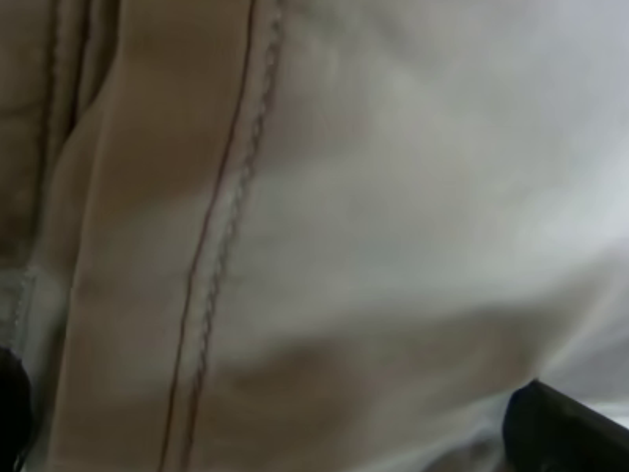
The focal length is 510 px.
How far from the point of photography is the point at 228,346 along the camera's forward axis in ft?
0.292

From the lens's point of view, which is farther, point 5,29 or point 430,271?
point 430,271

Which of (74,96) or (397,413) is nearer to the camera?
(74,96)

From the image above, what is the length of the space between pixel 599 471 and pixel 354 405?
0.039 metres

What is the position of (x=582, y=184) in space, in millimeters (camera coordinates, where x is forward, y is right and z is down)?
(92, 46, -9)

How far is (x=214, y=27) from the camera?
2.92 inches

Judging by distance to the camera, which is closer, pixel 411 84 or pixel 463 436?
pixel 411 84

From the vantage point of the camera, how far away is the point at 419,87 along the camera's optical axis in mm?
82

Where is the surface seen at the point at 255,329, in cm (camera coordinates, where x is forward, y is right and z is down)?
(8.9, -1.0, 1.6)

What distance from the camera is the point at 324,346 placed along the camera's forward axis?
9.3 centimetres

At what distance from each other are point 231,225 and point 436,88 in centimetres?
3.9

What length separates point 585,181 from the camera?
92 mm

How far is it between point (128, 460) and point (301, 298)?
0.143 ft

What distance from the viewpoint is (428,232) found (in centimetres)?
8.9

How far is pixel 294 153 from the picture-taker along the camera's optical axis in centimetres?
8.1

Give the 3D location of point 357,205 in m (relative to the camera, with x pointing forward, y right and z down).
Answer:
(0.085, 0.007, -0.005)

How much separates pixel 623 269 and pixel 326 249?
5.7cm

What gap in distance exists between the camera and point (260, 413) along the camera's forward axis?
9.4cm

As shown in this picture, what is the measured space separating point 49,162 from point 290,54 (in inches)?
1.65

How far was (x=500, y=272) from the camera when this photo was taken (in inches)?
3.68

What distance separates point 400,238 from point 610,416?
0.063 meters
